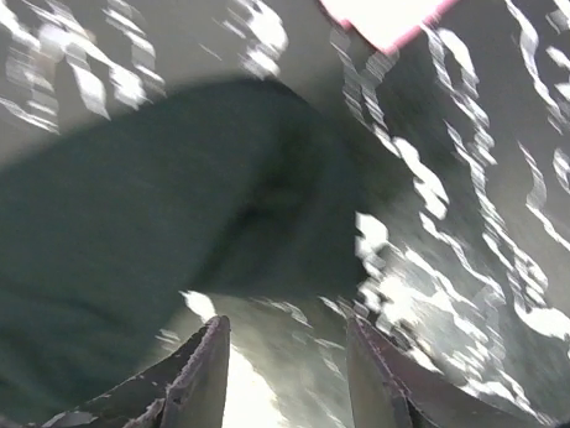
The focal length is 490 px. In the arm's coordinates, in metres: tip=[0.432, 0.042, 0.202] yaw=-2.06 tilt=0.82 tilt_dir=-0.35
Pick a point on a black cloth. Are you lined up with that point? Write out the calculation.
Black cloth: at (41, 283)
Where the gripper would land, going straight down: (331, 277)
Error right in the image ≈ -0.222 m
Error up in the image ≈ -0.005 m
Image right, in the arm's axes = (cos(yaw), sin(yaw)) = (cos(-2.06), sin(-2.06)) = (-0.470, -0.883)
Image up, in the arm's axes = (-sin(yaw), cos(yaw)) = (0.883, -0.470)
Move = error right * image right + error up * image up = -0.222 * (-0.470, -0.883) + (-0.005) * (0.883, -0.470) = (0.100, 0.198) m
Goal = tip + move = (0.432, 0.042) + (0.100, 0.198) = (0.532, 0.240) m
Length of the move = sqrt(0.100^2 + 0.198^2) = 0.222 m
Lined up (within 0.02 m)? 0.222 >= 0.02, so no
